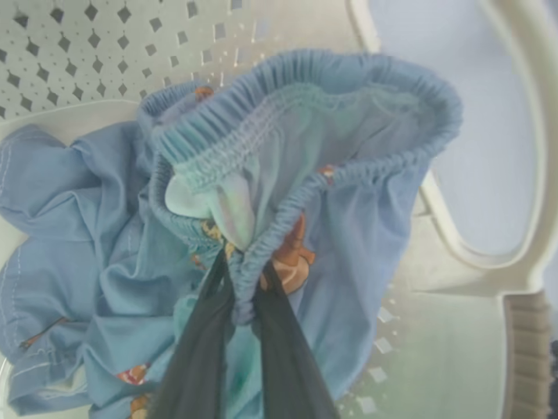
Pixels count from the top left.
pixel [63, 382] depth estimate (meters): 0.14
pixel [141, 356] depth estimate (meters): 0.14
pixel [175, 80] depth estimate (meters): 0.14
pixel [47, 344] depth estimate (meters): 0.14
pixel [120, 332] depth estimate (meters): 0.14
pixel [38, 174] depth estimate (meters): 0.14
